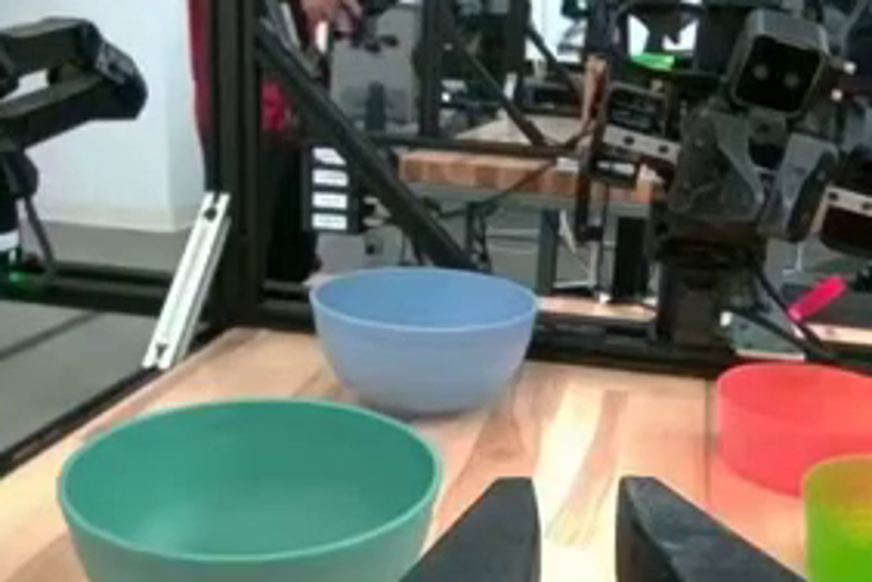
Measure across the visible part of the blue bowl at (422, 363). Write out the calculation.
True size ≈ 12.7 cm
Edge pixels: (323, 342), (530, 342)
Size in pixels = 530 - 323 = 207 px
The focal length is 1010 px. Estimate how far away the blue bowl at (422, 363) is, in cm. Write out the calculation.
Depth = focal length * true size / size in pixels = 1010 * 12.7 / 207 = 62.0 cm
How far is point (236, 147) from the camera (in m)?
0.754
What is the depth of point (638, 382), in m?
0.739
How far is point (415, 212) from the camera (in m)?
0.759
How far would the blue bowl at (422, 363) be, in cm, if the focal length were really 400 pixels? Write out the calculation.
Depth = focal length * true size / size in pixels = 400 * 12.7 / 207 = 24.5 cm
